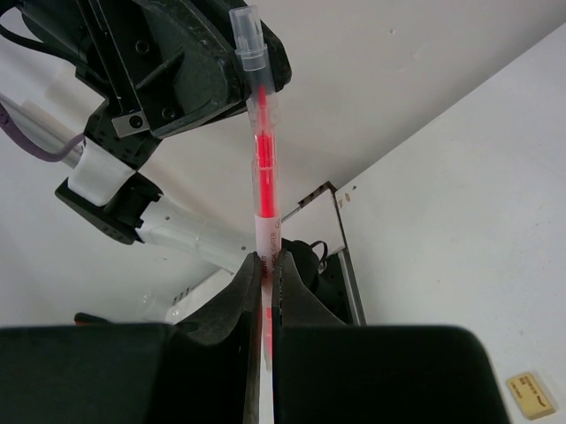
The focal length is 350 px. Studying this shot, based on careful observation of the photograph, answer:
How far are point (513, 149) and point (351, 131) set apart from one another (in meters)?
0.31

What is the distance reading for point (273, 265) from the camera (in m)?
0.13

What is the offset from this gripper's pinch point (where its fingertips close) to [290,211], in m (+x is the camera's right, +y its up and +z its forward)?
(0.019, 0.026, 0.697)

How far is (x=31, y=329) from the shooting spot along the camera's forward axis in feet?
0.11

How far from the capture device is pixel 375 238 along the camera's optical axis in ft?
1.90

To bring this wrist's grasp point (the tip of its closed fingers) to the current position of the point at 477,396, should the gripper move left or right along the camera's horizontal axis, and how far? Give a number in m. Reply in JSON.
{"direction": "right", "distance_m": 0.022}

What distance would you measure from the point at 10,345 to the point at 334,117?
71.0cm

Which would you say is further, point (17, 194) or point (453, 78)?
point (17, 194)

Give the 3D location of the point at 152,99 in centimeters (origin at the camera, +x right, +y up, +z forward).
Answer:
(-5.9, 5.1, 15.5)

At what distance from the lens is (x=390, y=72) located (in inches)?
25.48

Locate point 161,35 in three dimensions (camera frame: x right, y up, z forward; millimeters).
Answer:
(-50, 73, 141)

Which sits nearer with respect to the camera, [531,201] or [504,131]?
[531,201]

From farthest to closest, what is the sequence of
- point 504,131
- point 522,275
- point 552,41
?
1. point 552,41
2. point 504,131
3. point 522,275

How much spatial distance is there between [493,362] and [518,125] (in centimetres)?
34.6

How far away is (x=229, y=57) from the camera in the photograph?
0.327ft

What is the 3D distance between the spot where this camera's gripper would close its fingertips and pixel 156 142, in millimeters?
199

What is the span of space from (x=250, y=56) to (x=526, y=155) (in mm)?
495

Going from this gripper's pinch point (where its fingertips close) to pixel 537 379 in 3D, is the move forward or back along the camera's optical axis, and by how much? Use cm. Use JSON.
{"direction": "forward", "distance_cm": 16.3}

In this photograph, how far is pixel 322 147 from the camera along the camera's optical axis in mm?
740

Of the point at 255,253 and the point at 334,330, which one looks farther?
the point at 255,253

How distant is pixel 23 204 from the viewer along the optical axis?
812mm

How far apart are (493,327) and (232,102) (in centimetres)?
38.4

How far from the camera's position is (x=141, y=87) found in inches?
5.98

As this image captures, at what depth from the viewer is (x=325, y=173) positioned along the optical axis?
77.8 centimetres

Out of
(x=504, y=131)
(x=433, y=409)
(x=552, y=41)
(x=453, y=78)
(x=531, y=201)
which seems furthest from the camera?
(x=453, y=78)

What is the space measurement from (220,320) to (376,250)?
50.9cm

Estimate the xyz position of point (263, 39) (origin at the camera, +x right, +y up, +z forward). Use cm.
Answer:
(-0.6, 5.0, 9.9)
